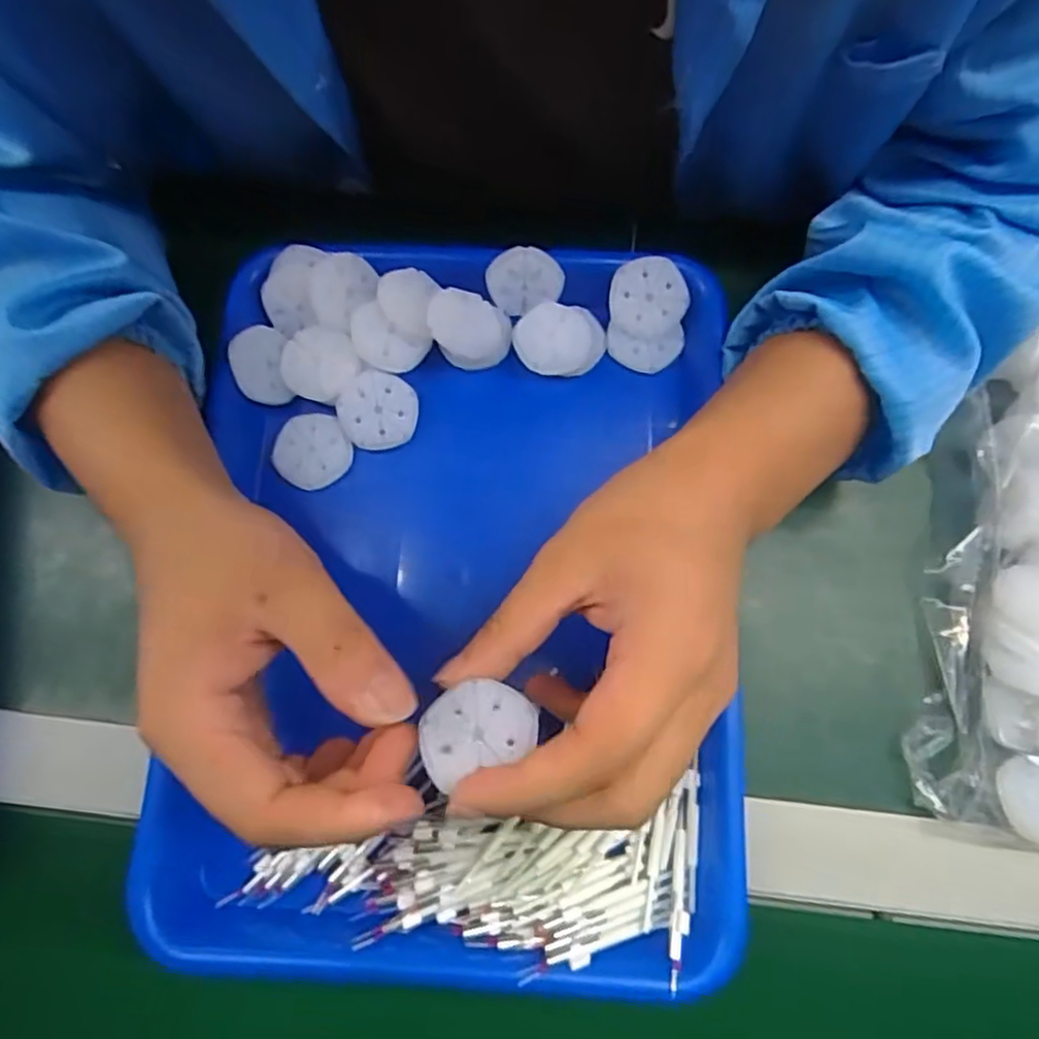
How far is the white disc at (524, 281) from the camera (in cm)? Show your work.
Edge pixels: (485, 280), (565, 280)
Actual size ≈ 4.0 cm
Size in the image = 565 - 485 = 80 px
Focal length ≈ 700 px
Depth = focal length × actual size / size in the image = 700 × 4.0 / 80 = 35.0 cm
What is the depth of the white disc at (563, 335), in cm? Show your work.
Edge pixels: (512, 339), (604, 339)
Actual size ≈ 4.7 cm
Size in the image = 604 - 512 = 92 px
Depth = focal length × actual size / size in the image = 700 × 4.7 / 92 = 35.8 cm
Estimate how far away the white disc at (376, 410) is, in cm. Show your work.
Edge pixels: (335, 410), (419, 410)
Actual size ≈ 4.2 cm
Size in the image = 419 - 335 = 84 px
Depth = focal length × actual size / size in the image = 700 × 4.2 / 84 = 35.0 cm
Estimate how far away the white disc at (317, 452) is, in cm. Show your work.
Edge pixels: (271, 453), (353, 453)
Actual size ≈ 4.1 cm
Size in the image = 353 - 271 = 82 px
Depth = focal length × actual size / size in the image = 700 × 4.1 / 82 = 35.0 cm
